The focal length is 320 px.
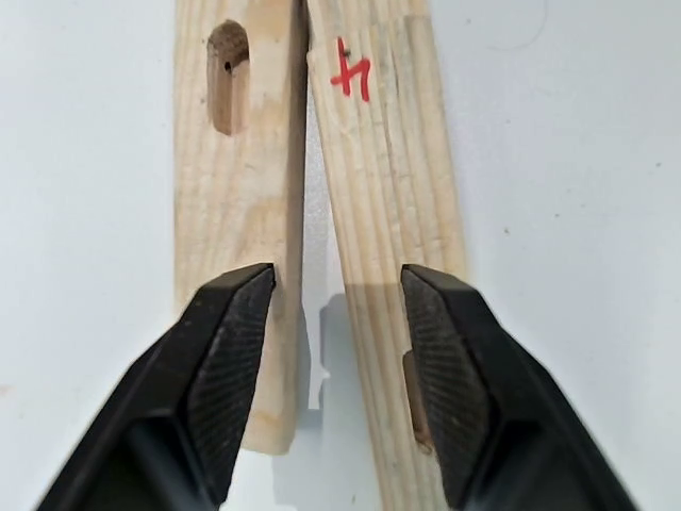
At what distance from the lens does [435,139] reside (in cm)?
10.6

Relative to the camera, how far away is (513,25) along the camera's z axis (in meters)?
0.12

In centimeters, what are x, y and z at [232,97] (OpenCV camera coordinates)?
(-3.9, -6.2, 12.1)

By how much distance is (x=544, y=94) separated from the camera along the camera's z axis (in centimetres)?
11.3

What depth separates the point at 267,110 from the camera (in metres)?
0.11

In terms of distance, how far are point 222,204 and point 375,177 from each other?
54 mm

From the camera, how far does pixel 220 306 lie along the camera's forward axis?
70 millimetres

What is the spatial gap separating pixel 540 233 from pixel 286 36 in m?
0.11

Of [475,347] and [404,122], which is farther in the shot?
[404,122]

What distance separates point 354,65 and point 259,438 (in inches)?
5.11

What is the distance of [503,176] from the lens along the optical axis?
118 mm

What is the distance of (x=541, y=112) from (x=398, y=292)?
8.1 centimetres

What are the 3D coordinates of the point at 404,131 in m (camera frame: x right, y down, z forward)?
(0.022, -0.043, 0.105)

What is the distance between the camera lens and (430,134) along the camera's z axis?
0.11 meters

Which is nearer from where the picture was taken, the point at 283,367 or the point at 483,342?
the point at 483,342

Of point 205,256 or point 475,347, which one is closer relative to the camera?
point 475,347

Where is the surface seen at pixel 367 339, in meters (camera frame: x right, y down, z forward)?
(0.010, 0.026, 0.111)

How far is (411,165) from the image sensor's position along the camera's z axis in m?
0.11

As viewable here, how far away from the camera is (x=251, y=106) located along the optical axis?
0.11 metres

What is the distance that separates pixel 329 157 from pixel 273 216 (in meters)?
0.03

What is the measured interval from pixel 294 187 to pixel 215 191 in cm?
2.8
